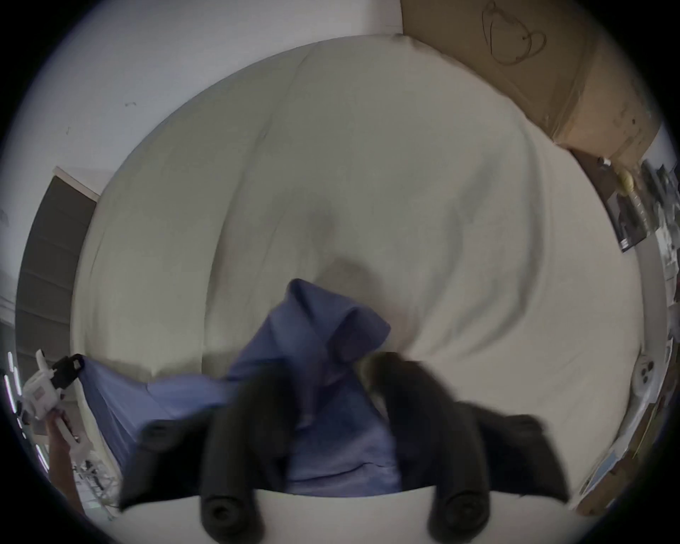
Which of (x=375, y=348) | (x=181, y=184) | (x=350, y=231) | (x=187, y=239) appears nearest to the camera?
(x=375, y=348)

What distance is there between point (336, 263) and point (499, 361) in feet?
0.400

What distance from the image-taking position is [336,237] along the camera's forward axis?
0.128 metres

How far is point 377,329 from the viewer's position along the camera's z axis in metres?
0.106

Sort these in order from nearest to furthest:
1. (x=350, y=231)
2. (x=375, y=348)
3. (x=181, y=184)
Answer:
(x=375, y=348)
(x=350, y=231)
(x=181, y=184)

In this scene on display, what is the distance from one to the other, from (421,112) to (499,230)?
142mm

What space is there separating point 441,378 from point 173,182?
13.80 inches

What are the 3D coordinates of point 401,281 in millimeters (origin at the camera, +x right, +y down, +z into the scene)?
(36, 5, 114)

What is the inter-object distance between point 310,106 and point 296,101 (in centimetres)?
3.1

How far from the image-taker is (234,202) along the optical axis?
15.3cm

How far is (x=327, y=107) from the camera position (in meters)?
0.172

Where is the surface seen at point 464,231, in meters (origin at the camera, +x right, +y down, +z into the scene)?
(0.083, -0.027, 0.115)

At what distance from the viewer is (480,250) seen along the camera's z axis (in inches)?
4.34

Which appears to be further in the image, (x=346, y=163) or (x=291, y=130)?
(x=291, y=130)

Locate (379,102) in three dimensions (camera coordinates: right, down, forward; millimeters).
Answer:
(43, -183, 164)

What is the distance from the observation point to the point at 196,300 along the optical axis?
134 millimetres

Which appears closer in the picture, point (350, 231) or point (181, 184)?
point (350, 231)

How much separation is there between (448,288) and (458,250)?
0.026m

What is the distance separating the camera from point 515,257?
0.105 m

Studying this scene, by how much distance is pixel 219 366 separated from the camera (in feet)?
0.385

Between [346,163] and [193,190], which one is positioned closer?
[346,163]

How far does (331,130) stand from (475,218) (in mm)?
146

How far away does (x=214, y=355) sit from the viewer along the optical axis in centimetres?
12.0
